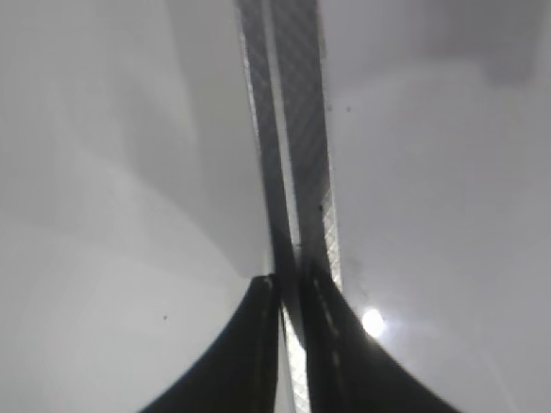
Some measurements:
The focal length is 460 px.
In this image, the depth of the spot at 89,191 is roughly 12.8 cm.
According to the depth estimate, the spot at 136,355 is 15.4 cm from the camera.
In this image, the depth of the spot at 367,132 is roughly 12.4 cm.
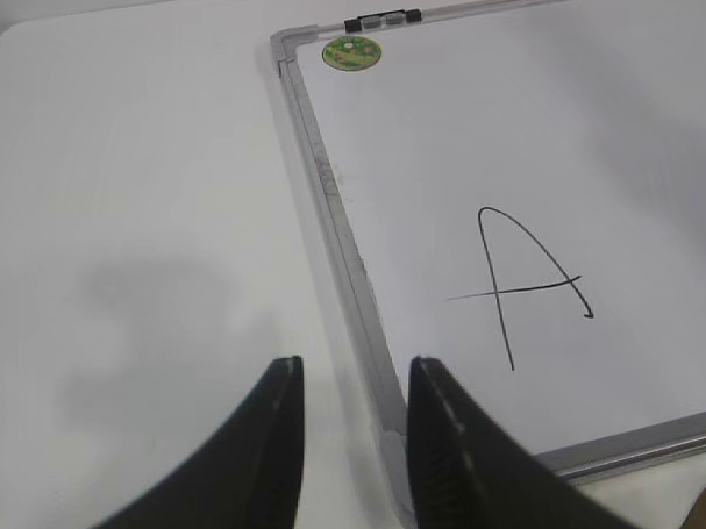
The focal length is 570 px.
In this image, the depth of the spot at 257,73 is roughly 50.9 cm.
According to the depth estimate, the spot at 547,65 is 50.8 cm from the camera.
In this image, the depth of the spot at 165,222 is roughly 41.2 cm.
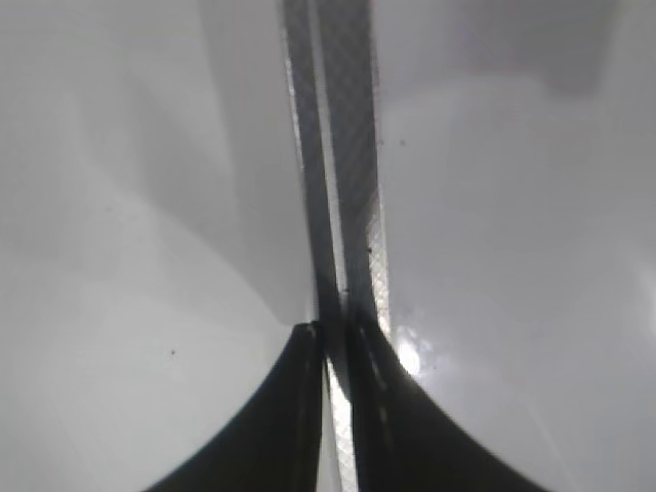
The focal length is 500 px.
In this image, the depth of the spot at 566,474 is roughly 17.2 cm.
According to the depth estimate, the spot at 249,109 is 11.6 cm from the camera.
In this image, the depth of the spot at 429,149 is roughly 12.3 cm.
